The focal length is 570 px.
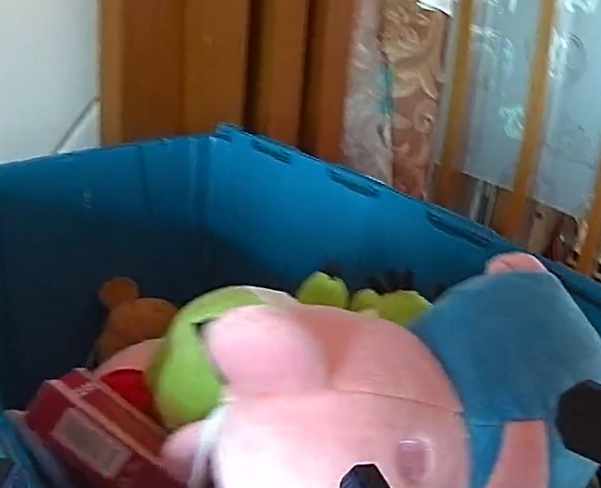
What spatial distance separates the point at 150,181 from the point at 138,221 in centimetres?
4.6

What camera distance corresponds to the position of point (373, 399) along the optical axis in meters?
0.170

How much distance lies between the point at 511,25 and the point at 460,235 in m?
1.052

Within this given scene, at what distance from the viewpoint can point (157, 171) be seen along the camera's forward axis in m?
0.611

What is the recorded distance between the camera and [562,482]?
0.598 feet

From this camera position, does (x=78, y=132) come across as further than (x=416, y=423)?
Yes

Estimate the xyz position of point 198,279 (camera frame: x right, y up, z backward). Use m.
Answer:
(-0.124, -0.043, -0.681)

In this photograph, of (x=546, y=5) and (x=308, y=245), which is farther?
(x=546, y=5)

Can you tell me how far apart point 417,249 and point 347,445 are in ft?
1.080

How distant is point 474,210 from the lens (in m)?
1.521

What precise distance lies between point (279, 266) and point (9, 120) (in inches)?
17.26

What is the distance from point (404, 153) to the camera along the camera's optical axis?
3.991 feet

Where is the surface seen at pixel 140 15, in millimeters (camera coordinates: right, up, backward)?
(-199, 313, -700)

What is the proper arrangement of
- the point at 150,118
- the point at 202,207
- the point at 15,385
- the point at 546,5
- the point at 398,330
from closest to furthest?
the point at 398,330, the point at 15,385, the point at 202,207, the point at 150,118, the point at 546,5

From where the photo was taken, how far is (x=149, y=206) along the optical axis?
24.09 inches

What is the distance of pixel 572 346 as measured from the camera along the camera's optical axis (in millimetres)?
203

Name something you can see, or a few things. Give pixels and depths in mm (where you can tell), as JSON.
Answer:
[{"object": "blue shirt", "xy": [526, 351], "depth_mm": 197}, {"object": "red box", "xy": [105, 438], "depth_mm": 209}, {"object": "green plush", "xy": [198, 362]}]

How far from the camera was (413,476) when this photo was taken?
0.164 metres
